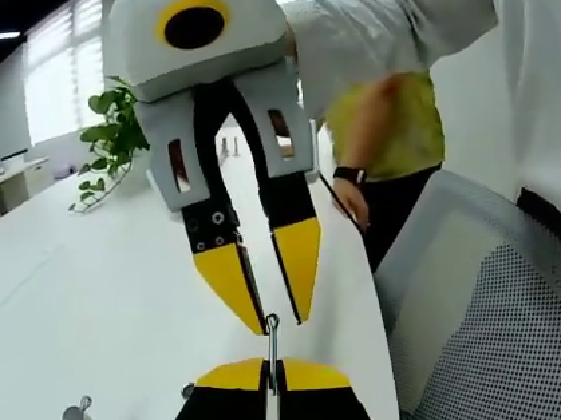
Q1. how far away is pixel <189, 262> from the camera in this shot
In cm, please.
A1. About 39.1 centimetres

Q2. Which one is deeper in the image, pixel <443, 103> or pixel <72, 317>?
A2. Pixel <443, 103>

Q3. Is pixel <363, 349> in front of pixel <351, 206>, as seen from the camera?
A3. Yep

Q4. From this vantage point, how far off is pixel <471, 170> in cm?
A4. About 184.5 centimetres

